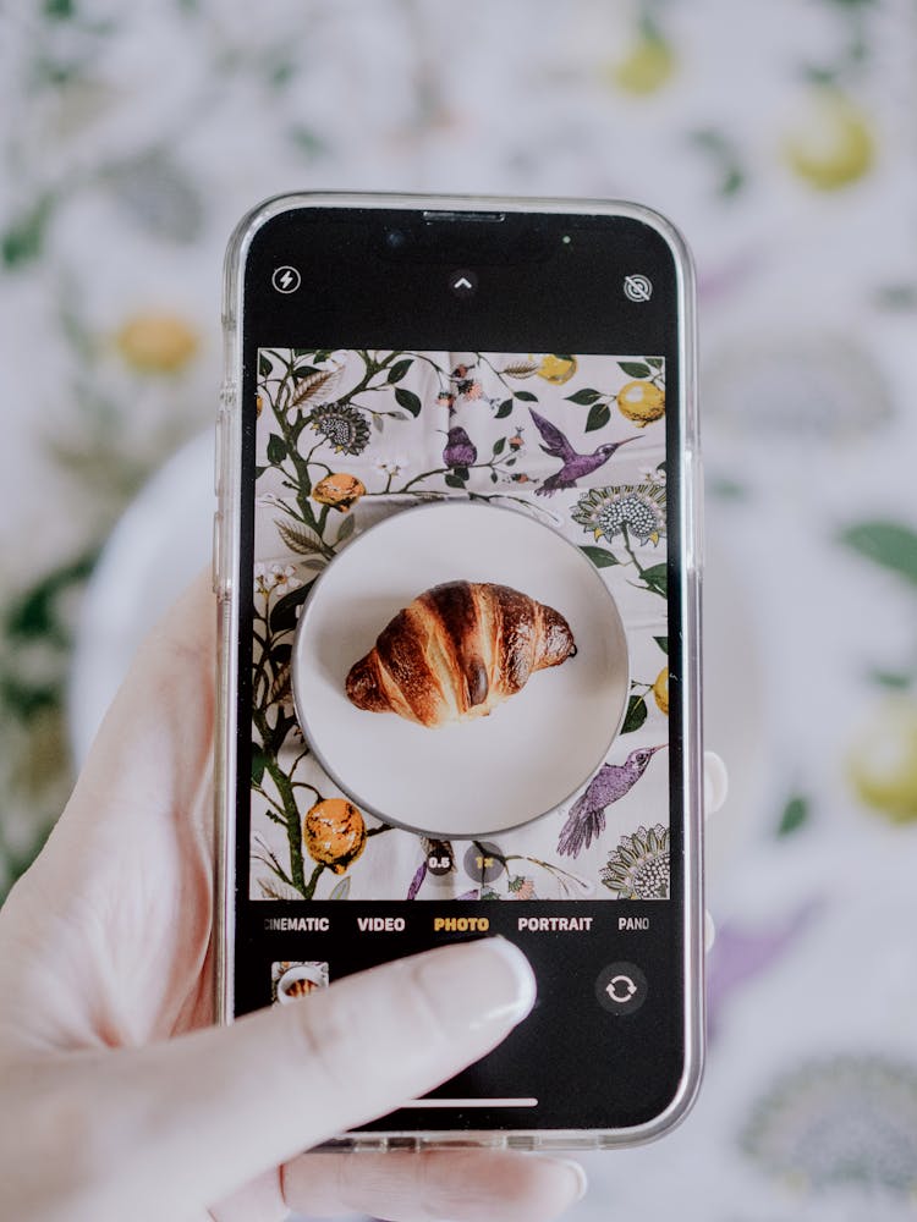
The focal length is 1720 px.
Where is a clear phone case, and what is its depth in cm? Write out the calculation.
Location: (690, 655)
Opposite edges: (396, 201), (528, 1146)
Size in the image = √((528 − 396)² + (1146 − 201)²) = 954 px
Real size ≈ 14.9 cm
Depth = focal length × real size / size in the image = 1720 × 14.9 / 954 = 26.9 cm
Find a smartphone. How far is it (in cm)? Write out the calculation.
Location: (471, 634)
Opposite edges: (427, 202), (515, 1140)
Size in the image = √((515 − 427)² + (1140 − 202)²) = 942 px
Real size ≈ 14.6 cm
Depth = focal length × real size / size in the image = 1720 × 14.6 / 942 = 26.7 cm
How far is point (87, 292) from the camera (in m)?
0.36
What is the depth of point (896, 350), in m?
0.36
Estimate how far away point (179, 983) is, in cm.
28.4
